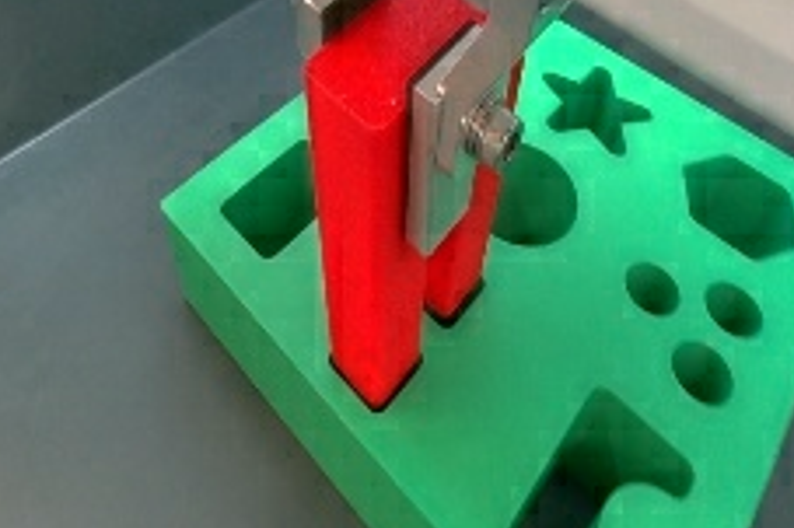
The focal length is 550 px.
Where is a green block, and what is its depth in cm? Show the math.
Location: (575, 473)
Edge pixels: (358, 513), (793, 161)
Apparent size = sqrt((793 - 358)**2 + (513 - 161)**2) = 560 px
Actual size ~ 24.3 cm
Distance from the camera = focal length * actual size / apparent size = 550 * 24.3 / 560 = 23.9 cm
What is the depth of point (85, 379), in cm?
25.5
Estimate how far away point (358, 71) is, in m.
0.120
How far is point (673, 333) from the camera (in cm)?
21.2
